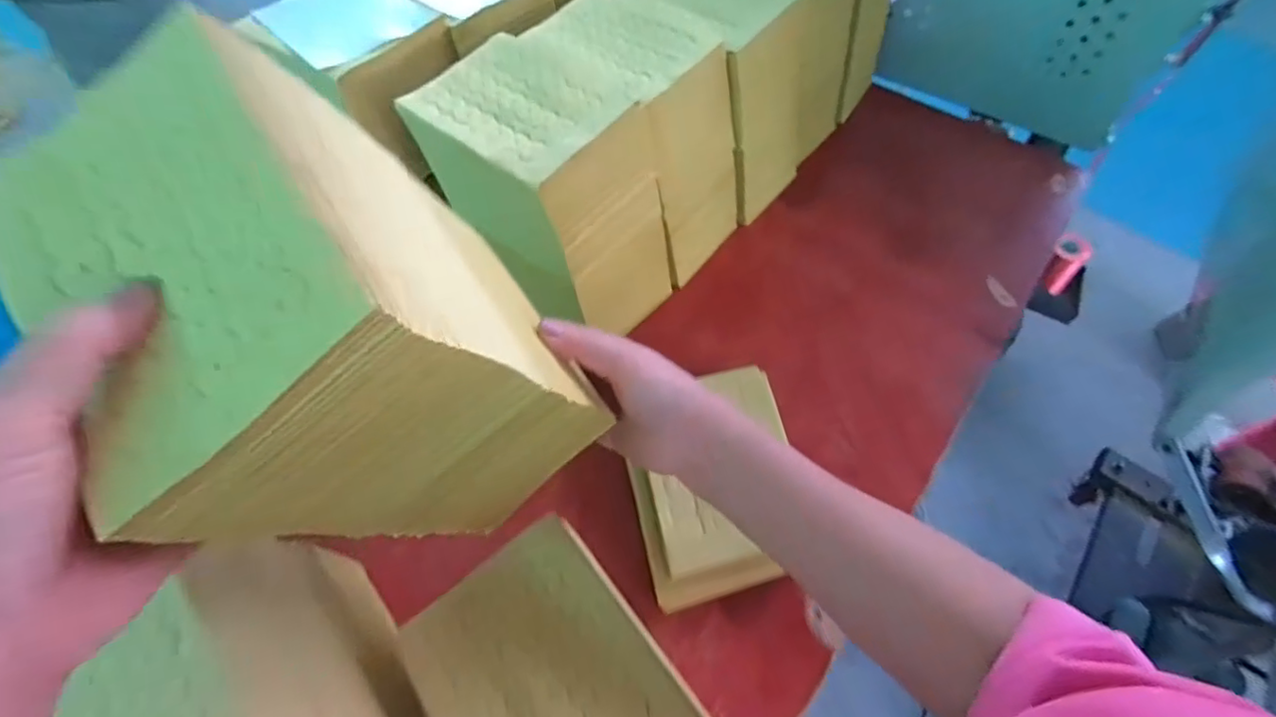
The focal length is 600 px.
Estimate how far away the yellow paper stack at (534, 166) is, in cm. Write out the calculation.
Endpoints: (475, 49), (646, 317)
Real size: about 29.3 cm
Apparent size = sqrt((646 - 475)^2 + (317 - 49)^2) = 318 px
Depth = focal length * real size / apparent size = 600 * 29.3 / 318 = 55.3 cm
